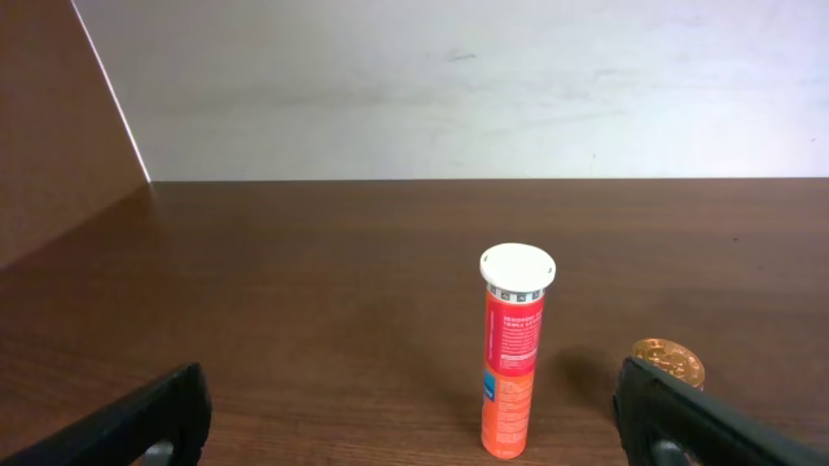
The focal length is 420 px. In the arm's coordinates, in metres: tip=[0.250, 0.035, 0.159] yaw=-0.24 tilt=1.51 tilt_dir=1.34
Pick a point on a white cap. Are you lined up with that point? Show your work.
White cap: pixel (516, 266)
Going straight down, the gripper lands: below the image
Gap right in the image ≈ 0.044 m
Gap up in the image ≈ 0.091 m
Image right, in the arm's axes = (cos(yaw), sin(yaw)) = (cos(-0.24), sin(-0.24)) = (0.971, -0.238)
Image up, in the arm's axes = (-sin(yaw), cos(yaw)) = (0.238, 0.971)
Move = gap right · image right + gap up · image up = 0.044 · (0.971, -0.238) + 0.091 · (0.238, 0.971) = (0.064, 0.078) m
New position = tip + move = (0.250, 0.035) + (0.064, 0.078) = (0.314, 0.113) m
Distance to move = √(0.064² + 0.078²) = 0.101 m
Lined up (within 0.02 m)? 0.101 ≥ 0.02, so no
